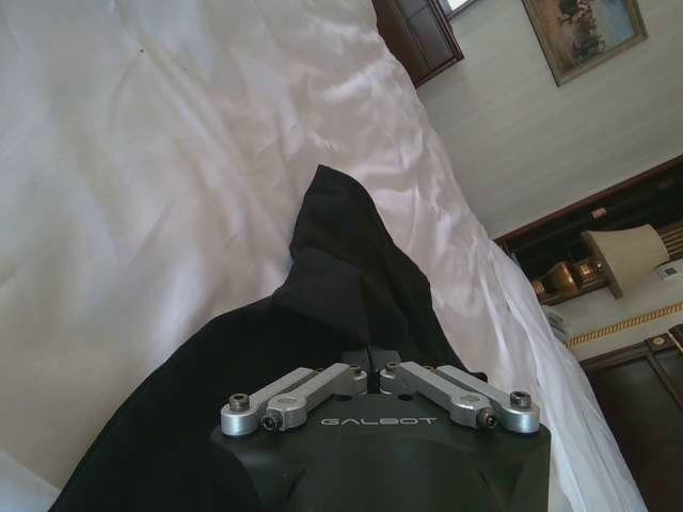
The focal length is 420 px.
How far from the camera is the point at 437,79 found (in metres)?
3.21

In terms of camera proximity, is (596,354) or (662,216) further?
(662,216)

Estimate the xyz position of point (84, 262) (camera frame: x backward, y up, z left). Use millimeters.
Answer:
(-162, -1, 100)

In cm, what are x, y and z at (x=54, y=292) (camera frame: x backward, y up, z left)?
(-14.9, -1.1, 10.3)

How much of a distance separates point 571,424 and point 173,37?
1038mm

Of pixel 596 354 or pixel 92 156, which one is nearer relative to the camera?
pixel 92 156

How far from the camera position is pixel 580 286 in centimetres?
248.7

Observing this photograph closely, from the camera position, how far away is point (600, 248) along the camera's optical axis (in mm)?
2320

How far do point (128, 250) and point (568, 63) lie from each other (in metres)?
3.61

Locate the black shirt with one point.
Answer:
(342, 277)

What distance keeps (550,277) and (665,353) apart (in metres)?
0.71

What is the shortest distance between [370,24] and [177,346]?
51.87 inches

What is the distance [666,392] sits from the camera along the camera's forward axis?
73.21 inches

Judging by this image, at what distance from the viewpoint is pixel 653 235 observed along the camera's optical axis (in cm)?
225.8

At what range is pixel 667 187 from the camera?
10.404 feet

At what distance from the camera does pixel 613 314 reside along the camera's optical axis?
2383 mm

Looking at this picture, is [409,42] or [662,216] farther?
[662,216]

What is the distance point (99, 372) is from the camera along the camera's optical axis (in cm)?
15.2
